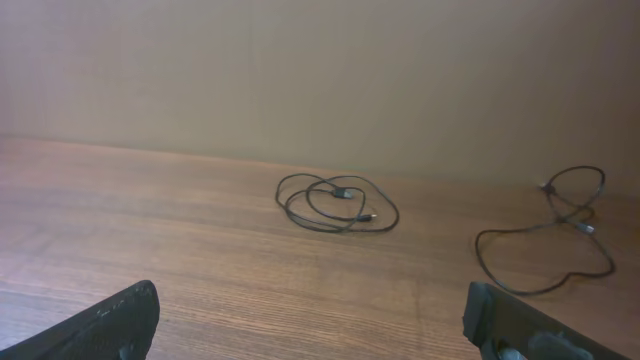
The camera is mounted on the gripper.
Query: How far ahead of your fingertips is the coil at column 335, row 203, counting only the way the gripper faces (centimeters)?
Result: 38.4
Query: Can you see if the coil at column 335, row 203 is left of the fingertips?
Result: No
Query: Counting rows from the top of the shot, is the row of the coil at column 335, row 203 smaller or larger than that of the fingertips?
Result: Smaller
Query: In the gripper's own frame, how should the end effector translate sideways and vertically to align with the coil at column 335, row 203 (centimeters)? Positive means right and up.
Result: [2.7, -17.9]
